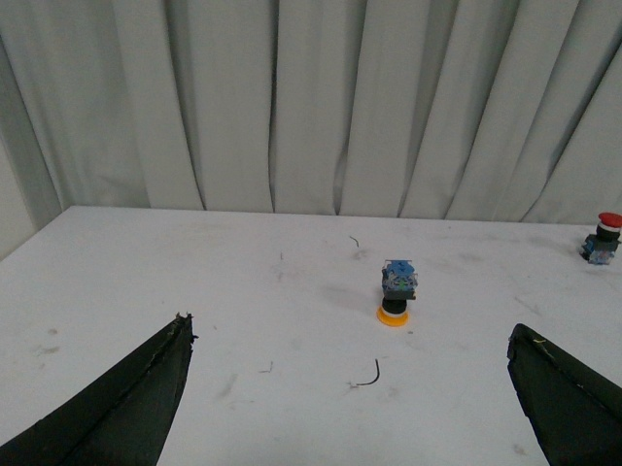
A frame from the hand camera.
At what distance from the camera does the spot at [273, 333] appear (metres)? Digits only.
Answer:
0.450
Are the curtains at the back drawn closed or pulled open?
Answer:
The curtains are drawn closed.
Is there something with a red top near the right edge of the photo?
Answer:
Yes, a small object with a red top sits near the right edge.
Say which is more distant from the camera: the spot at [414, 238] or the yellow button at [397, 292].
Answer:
spot at [414, 238]
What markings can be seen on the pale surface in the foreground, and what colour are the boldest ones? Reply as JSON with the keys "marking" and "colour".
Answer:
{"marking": "short thin lines and faint smudges", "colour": "black"}
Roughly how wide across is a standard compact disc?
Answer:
About 12 centimetres
